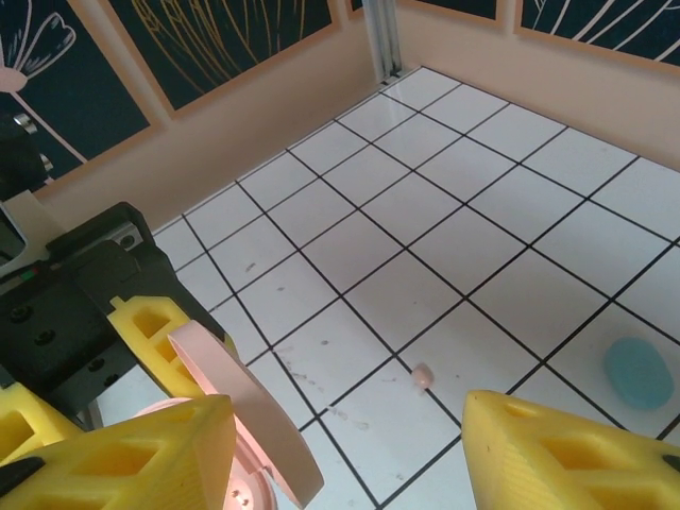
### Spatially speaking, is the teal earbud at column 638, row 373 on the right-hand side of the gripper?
yes

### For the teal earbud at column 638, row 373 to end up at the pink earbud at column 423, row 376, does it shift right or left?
left

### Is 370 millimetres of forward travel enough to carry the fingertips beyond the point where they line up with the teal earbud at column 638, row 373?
yes

